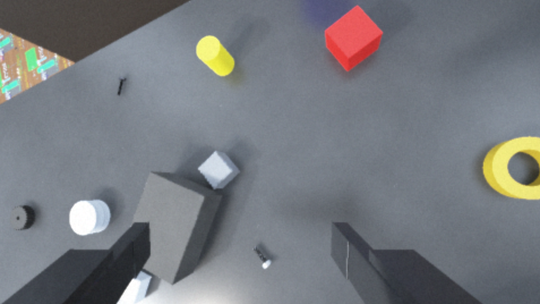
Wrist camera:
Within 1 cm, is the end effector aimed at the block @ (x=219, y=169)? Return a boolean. False
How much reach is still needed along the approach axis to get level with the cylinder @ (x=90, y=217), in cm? 21.8 cm
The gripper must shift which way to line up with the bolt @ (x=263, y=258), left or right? Right
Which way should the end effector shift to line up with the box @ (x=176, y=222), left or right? Left
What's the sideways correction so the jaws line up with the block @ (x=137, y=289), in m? 0.123 m left
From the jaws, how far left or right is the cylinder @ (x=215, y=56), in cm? 2.7 cm left
